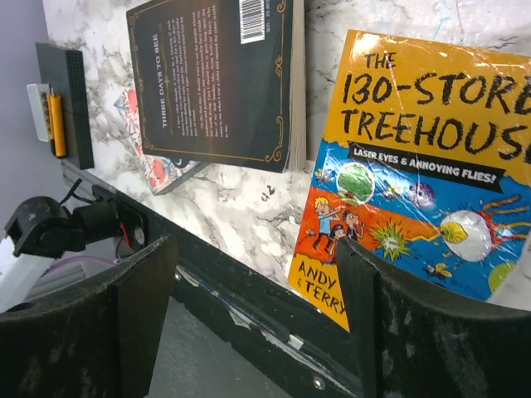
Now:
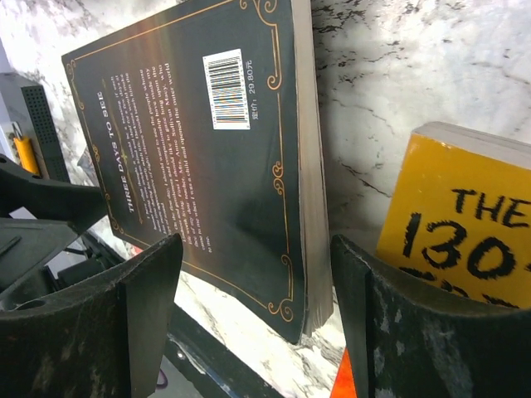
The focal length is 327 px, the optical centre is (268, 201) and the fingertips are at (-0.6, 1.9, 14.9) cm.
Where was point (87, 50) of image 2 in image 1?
[150, 4]
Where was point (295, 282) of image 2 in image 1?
[284, 133]
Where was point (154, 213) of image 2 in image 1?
[185, 121]
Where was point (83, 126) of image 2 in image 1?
[133, 65]
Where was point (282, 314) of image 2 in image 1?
[274, 158]
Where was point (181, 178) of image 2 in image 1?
[212, 85]
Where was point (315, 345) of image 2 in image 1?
[291, 215]
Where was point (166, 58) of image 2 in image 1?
[213, 2]
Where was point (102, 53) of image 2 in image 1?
[163, 5]
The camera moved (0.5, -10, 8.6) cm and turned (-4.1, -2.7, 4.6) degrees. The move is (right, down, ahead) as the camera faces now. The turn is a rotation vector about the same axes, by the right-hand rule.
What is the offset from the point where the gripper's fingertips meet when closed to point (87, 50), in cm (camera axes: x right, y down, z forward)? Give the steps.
In image 1: (150, 4)
Lens distortion: small
With the camera's turn undone = (150, 4) rotated by (4.1, 2.7, -4.6) degrees = (145, -16)
Disparity in y = -16 - 50 = -66 px
Pixels from centre = -16 - 201 = -217 px
Depth = (focal length * move down - pixels from centre * move ahead) / disparity = (327 * (-10) - (-217) * 8.6) / (-66) = (-3270 - (-1866.2)) / (-66) = -1403.8 / (-66) = 21.3 cm
Right of the camera: about -12.0 cm
Down from the camera: about -10.0 cm
From the fingertips = (right, down, depth) - fingertips = (-12.0, -10.0, 21.3) - (-0.6, 1.9, 14.9) = (-11.4, -11.9, 6.4) cm
Between the fingers? no
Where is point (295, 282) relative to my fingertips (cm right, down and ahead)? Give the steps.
In image 1: (284, 133)
Lens distortion: small
With the camera's turn undone = (284, 133) rotated by (4.1, 2.7, -4.6) degrees = (293, 106)
Disparity in y = 106 - 282 = -176 px
Pixels from centre = 106 - 201 = -95 px
Depth = (focal length * move down - pixels from centre * move ahead) / disparity = (327 * (-10) - (-95) * 8.6) / (-176) = (-3270 - (-817)) / (-176) = -2453 / (-176) = 13.9 cm
Right of the camera = (x - centre x) * depth / focal length = (295 - 268) * 13.9 / 327 = 1.1 cm
Down from the camera = (y - centre y) * depth / focal length = (282 - 201) * 13.9 / 327 = 3.4 cm
From the fingertips = (right, down, depth) - fingertips = (1.1, 3.4, 13.9) - (-0.6, 1.9, 14.9) = (1.7, 1.5, -1.0) cm
Between the fingers? yes
